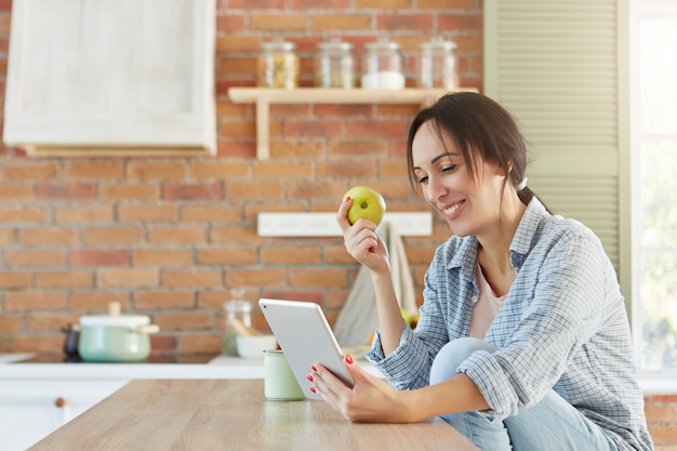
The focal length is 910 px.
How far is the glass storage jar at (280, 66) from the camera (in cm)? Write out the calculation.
Endpoints: (279, 39), (278, 88)
Real size ≈ 17.5 cm
Size in pixels = √((279 - 278)² + (88 - 39)²) = 49 px
Distance = focal length × real size / size in pixels = 910 × 17.5 / 49 = 325.0 cm
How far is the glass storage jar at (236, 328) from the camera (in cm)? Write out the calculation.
Endpoints: (238, 299), (236, 356)
Real size ≈ 20.3 cm
Size in pixels = √((238 - 236)² + (356 - 299)²) = 57 px
Distance = focal length × real size / size in pixels = 910 × 20.3 / 57 = 324.1 cm
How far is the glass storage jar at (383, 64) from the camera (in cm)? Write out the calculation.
Endpoints: (383, 38), (383, 89)
Real size ≈ 18.3 cm
Size in pixels = 89 - 38 = 51 px
Distance = focal length × real size / size in pixels = 910 × 18.3 / 51 = 326.5 cm
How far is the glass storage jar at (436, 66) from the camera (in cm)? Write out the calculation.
Endpoints: (439, 36), (439, 88)
Real size ≈ 18.7 cm
Size in pixels = 88 - 36 = 52 px
Distance = focal length × real size / size in pixels = 910 × 18.7 / 52 = 327.2 cm
